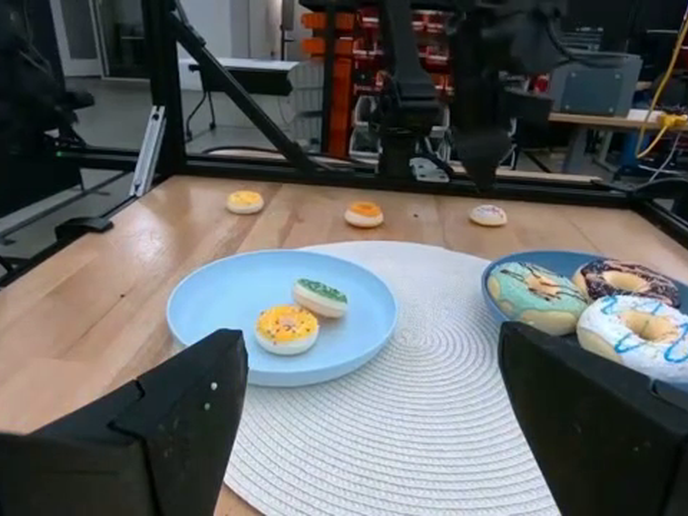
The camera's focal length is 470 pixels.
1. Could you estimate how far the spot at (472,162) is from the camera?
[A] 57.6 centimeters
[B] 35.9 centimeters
[A]
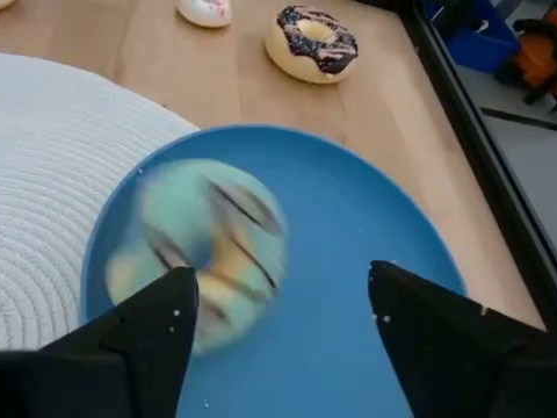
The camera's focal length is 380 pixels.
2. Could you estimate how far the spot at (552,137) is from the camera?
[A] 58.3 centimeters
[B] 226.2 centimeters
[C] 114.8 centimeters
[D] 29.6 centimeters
[B]
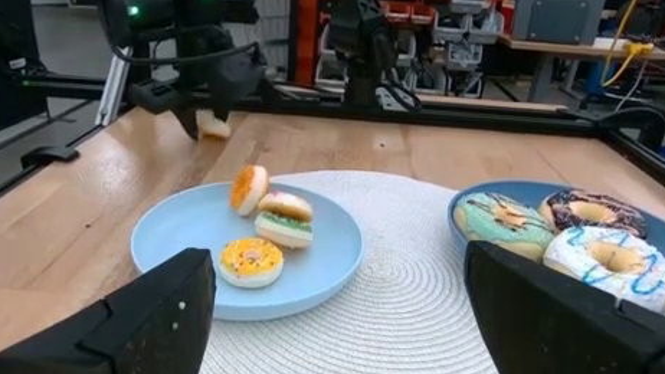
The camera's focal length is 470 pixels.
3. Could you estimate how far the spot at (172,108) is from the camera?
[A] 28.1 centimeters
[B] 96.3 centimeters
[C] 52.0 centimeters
[C]
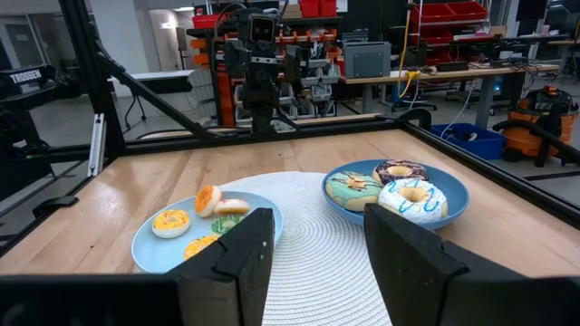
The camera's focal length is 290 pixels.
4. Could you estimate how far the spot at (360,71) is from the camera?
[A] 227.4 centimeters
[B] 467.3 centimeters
[A]
